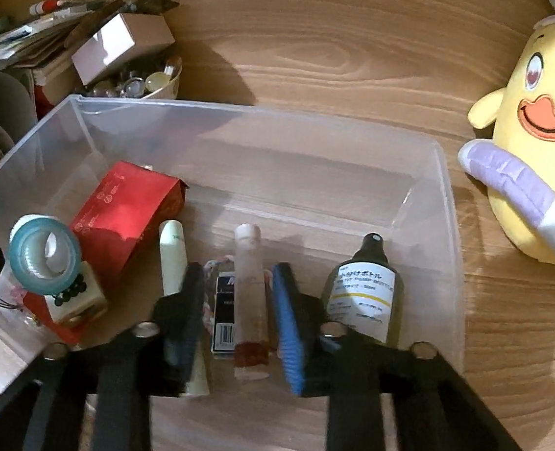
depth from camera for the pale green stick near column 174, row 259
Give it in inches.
About 6.5 in
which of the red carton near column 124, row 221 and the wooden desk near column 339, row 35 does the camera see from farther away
The wooden desk
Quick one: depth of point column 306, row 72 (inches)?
About 10.1 in
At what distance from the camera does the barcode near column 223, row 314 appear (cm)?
About 14.8 cm
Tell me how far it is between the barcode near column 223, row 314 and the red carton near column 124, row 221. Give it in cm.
About 8.4 cm
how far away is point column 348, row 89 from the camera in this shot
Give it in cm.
About 25.9 cm
